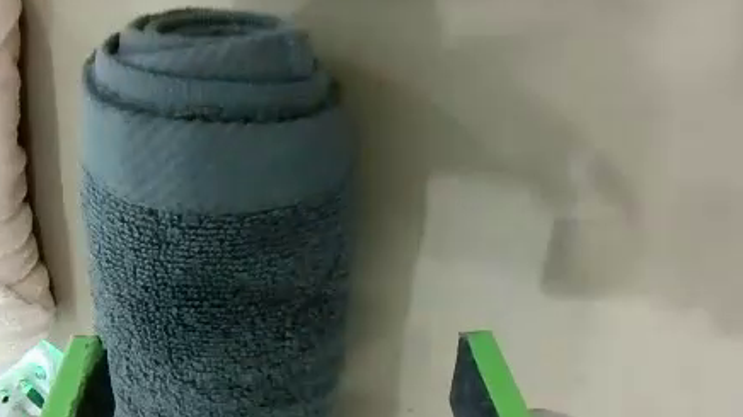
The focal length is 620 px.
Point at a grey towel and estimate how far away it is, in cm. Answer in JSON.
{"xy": [218, 278], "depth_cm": 15.0}
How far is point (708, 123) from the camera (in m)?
0.132
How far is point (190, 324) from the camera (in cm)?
15.4
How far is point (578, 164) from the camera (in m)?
0.155
